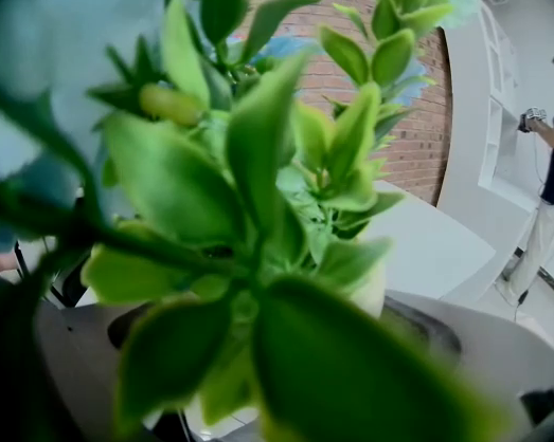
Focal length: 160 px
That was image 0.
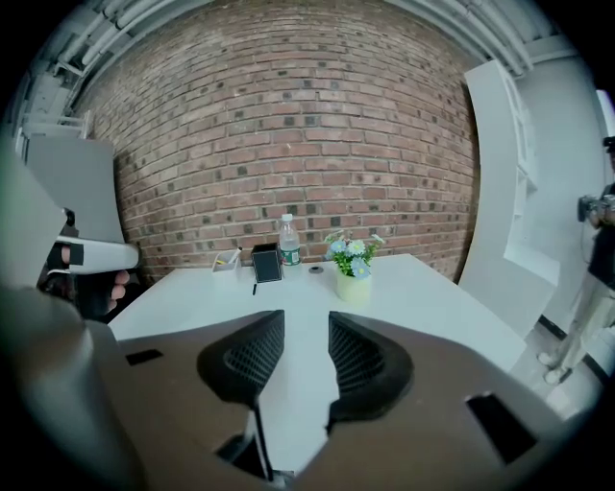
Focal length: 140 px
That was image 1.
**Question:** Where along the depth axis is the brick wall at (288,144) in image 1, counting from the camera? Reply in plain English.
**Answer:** The estimated depth of the brick wall at (288,144) in image 1 from the camera is 48.6 centimetres.

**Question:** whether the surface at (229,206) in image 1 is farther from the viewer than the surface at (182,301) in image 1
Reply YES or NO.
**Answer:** YES.

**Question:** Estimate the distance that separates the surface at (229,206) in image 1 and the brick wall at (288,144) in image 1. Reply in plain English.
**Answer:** distance from the surface at (229,206) in image 1 to the brick wall at (288,144) in image 1 is roughly 33.7 centimetres

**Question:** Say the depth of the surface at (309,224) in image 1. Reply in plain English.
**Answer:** The distance between the camera and the surface at (309,224) in image 1 comes out to 59.2 centimetres.

